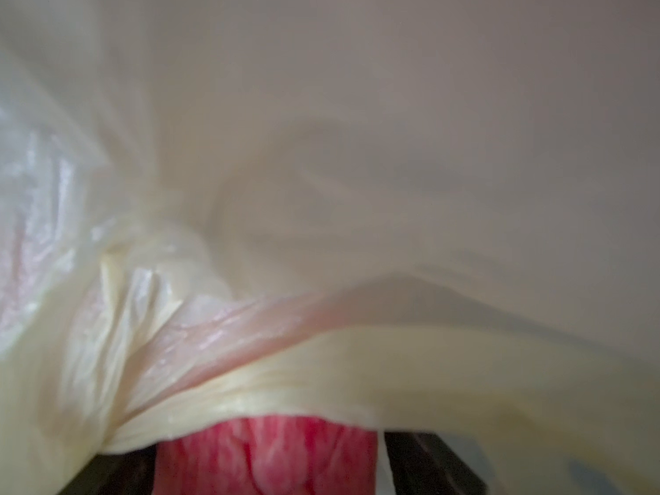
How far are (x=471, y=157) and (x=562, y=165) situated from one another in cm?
3.8

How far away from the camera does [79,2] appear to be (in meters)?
0.124

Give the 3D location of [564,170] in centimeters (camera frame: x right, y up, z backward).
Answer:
(9.9, 3.1, -14.5)

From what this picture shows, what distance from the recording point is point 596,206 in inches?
5.75

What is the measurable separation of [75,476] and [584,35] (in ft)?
0.757

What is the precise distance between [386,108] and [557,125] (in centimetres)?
7.4

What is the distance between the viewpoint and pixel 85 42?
123mm

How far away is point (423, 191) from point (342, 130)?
44 millimetres

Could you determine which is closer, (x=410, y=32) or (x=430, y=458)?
(x=430, y=458)

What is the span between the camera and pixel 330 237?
13.2 centimetres

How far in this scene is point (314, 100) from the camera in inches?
5.33

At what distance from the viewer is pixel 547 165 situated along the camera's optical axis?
0.145m

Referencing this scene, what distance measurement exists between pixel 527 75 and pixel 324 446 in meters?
0.162

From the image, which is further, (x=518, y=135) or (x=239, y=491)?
(x=518, y=135)

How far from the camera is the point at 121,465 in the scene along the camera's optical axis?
0.207 ft

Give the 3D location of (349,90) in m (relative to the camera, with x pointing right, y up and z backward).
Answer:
(0.008, 0.067, -0.137)

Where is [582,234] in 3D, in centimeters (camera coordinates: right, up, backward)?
(10.5, 0.5, -14.4)

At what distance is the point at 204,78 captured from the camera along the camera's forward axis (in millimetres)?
130

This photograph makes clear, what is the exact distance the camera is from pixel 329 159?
0.440 feet

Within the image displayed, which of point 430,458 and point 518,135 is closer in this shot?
point 430,458

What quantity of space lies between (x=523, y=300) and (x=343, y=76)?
0.119 meters
